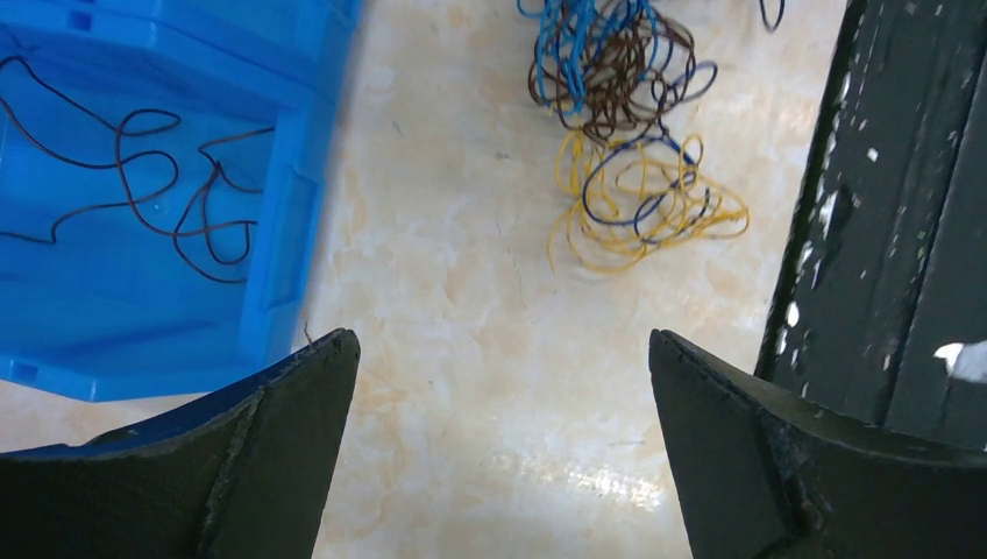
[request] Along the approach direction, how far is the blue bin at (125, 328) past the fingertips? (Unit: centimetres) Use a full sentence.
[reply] Projected onto the approach axis, the distance from the fingertips to the blue bin at (125, 328) comes to 6.7 cm.
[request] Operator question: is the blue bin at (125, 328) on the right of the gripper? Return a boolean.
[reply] False
